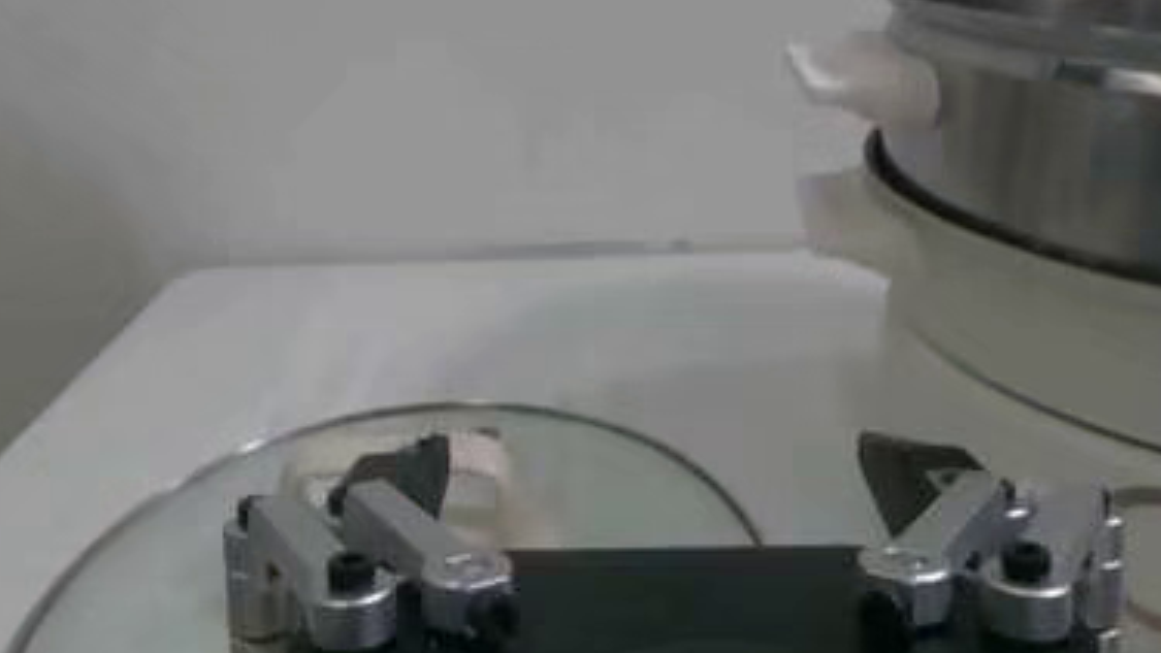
Quick check: width of the handle located at (x=852, y=72)?
approx. 4.8cm

What's the camera depth reading for the handle located at (x=852, y=72)?
approx. 36.5cm

